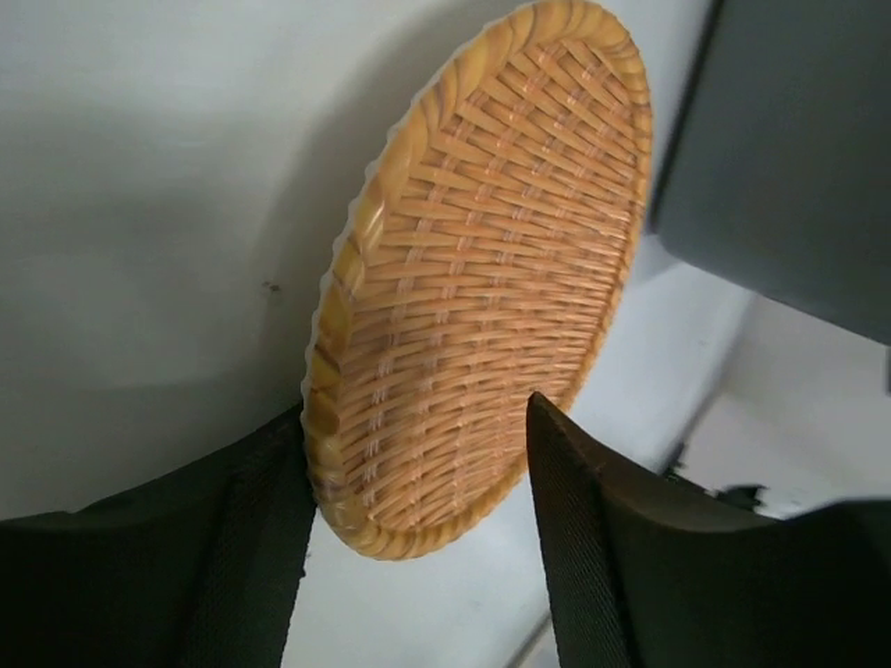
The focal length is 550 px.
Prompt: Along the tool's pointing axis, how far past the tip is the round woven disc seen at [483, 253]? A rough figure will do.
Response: ~4cm

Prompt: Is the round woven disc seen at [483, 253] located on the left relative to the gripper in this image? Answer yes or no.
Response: No

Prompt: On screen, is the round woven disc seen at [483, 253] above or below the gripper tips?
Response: Above

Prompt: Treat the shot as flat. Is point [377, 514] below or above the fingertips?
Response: Below

